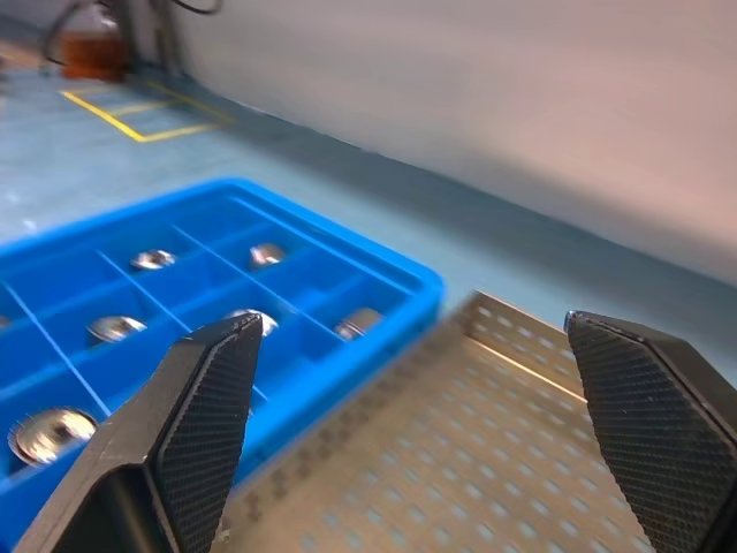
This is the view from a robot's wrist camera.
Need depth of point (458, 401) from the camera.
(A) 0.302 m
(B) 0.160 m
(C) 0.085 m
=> (A) 0.302 m
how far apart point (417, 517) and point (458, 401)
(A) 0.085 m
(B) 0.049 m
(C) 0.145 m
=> (A) 0.085 m
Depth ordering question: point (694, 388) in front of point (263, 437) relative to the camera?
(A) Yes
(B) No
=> (A) Yes
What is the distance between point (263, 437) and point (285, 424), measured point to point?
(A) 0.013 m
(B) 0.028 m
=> (A) 0.013 m
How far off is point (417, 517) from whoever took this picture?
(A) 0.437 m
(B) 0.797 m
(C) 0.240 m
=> (C) 0.240 m
